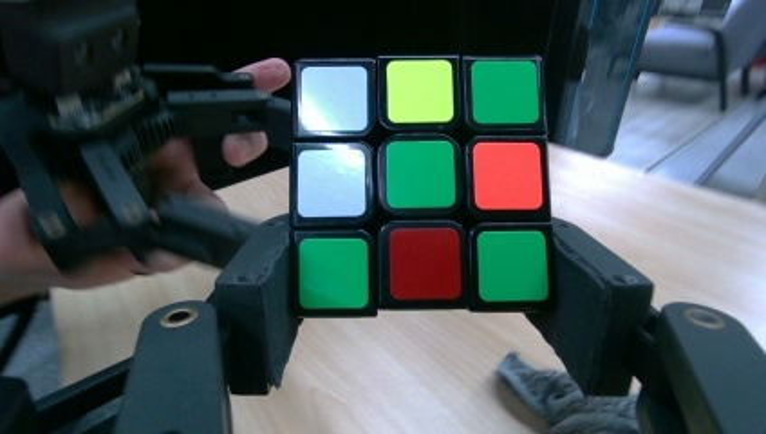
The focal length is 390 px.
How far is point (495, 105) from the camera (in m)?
0.085
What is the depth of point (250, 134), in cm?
20.2
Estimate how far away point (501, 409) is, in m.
0.232
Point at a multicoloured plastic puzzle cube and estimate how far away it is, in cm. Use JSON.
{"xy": [421, 198], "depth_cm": 8.3}
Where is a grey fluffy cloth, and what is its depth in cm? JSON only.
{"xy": [575, 413], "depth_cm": 19.8}
